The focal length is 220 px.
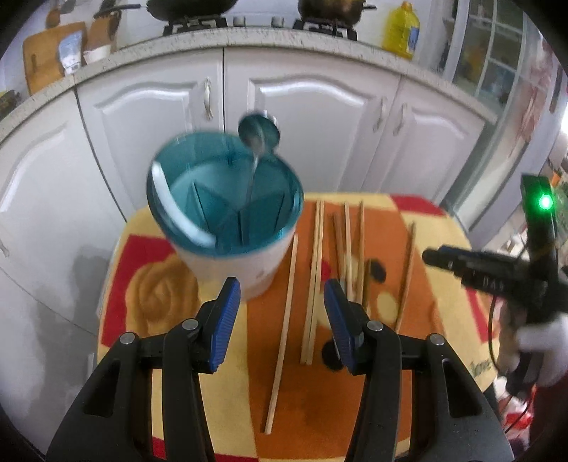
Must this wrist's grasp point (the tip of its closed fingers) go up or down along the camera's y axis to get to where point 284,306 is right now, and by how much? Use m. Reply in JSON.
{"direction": "down", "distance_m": 0.047}

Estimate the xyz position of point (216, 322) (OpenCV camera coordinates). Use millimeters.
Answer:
(-26, 36, 79)

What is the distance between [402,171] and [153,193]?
75.6cm

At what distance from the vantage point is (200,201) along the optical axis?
0.654 ft

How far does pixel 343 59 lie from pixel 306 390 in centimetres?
60.6

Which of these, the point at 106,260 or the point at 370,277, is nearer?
the point at 370,277

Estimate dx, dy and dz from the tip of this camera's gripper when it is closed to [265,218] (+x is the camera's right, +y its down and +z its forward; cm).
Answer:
(-1.4, -4.8, 6.8)

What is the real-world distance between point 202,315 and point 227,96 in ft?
1.702

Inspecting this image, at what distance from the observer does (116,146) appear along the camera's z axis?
484mm

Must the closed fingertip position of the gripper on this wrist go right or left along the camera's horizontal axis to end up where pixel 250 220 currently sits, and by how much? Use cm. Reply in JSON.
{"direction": "left", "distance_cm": 2.9}

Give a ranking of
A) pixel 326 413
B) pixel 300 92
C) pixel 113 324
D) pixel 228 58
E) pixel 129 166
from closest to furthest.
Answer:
pixel 326 413 → pixel 113 324 → pixel 228 58 → pixel 300 92 → pixel 129 166

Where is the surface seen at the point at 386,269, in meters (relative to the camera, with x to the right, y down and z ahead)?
(0.144, 0.050, 0.274)

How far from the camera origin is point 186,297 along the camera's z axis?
225 millimetres

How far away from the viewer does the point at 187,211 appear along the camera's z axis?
18.8cm

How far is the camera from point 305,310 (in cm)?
23.1

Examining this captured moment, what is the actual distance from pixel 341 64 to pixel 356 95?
9.6cm

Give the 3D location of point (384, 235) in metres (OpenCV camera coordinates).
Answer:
(0.160, 0.004, 0.312)

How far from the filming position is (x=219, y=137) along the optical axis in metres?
0.186

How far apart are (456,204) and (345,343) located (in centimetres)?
103.5

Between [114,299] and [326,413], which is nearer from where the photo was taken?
[326,413]

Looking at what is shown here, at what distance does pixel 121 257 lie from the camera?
0.795 feet

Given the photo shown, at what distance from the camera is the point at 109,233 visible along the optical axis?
61.7 cm

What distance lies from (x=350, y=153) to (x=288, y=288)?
0.506 meters

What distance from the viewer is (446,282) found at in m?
0.264

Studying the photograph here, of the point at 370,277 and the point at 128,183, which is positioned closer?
the point at 370,277

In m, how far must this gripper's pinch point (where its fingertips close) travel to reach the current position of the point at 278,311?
0.109

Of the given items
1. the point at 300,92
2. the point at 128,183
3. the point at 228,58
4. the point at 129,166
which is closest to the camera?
the point at 228,58
